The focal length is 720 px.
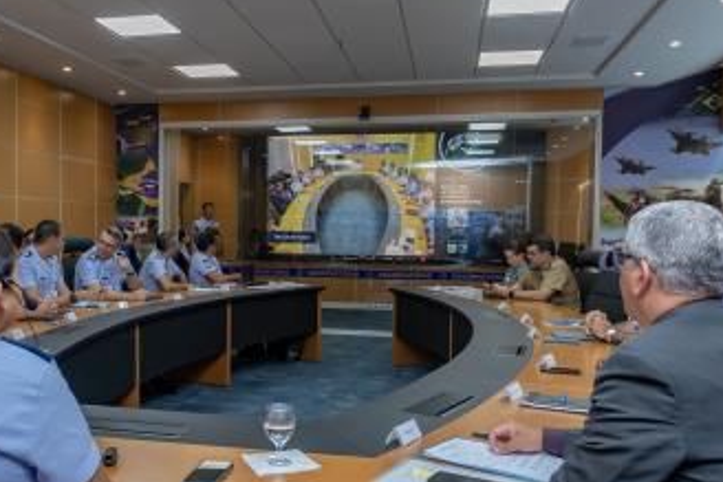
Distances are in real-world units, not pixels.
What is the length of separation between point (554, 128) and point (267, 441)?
31.5 feet

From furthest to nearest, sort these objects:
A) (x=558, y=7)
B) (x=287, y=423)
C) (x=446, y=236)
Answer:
(x=446, y=236)
(x=558, y=7)
(x=287, y=423)

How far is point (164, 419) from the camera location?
217cm

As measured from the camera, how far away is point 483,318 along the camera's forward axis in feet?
15.9

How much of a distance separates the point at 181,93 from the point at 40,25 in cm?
344

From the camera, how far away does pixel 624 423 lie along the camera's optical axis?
4.33 ft

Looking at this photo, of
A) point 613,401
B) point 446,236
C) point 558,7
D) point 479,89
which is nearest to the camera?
point 613,401

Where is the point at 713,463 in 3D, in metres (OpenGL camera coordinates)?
(0.60, -0.38, -1.30)

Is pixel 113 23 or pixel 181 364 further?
pixel 113 23

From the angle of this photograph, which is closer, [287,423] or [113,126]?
[287,423]

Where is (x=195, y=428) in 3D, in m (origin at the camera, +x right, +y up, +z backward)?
(-0.50, -0.56, -2.08)

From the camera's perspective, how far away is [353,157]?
37.1 feet

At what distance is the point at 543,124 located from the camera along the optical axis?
10.6 meters

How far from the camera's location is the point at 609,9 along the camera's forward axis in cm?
636

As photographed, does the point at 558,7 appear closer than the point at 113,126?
Yes

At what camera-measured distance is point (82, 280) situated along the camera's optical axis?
5.91 m

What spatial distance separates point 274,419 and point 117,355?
2.72 metres

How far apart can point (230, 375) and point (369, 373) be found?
1350 mm

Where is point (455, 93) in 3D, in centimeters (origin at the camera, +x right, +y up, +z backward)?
(119, 193, -981)

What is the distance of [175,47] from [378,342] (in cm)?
399

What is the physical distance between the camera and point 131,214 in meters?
10.2

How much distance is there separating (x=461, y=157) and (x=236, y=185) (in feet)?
11.7

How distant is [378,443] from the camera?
78.3 inches
